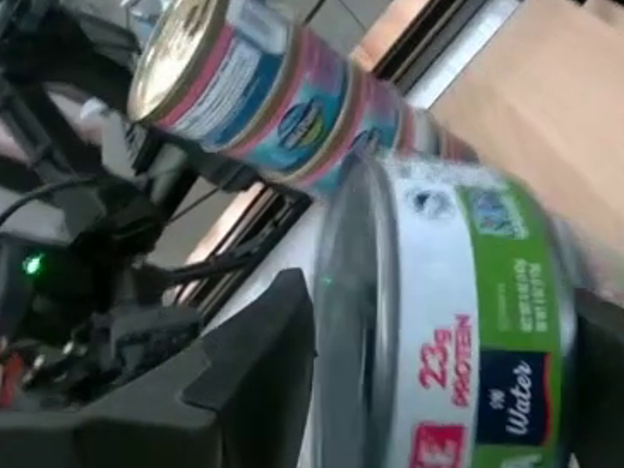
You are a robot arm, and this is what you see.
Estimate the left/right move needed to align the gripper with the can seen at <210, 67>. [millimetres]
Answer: Left 84 mm.
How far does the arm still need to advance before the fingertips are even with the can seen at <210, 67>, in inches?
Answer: 6.1 in.
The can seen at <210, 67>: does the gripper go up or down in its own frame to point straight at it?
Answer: Up.
